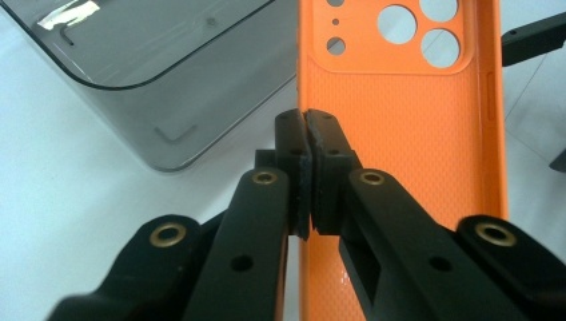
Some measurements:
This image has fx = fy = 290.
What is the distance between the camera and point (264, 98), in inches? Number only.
8.7
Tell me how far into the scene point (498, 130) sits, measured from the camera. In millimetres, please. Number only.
99
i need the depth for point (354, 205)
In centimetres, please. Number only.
6.5
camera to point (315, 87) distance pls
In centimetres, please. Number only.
10.6
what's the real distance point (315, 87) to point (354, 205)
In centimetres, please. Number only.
5.5
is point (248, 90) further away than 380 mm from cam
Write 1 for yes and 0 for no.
0
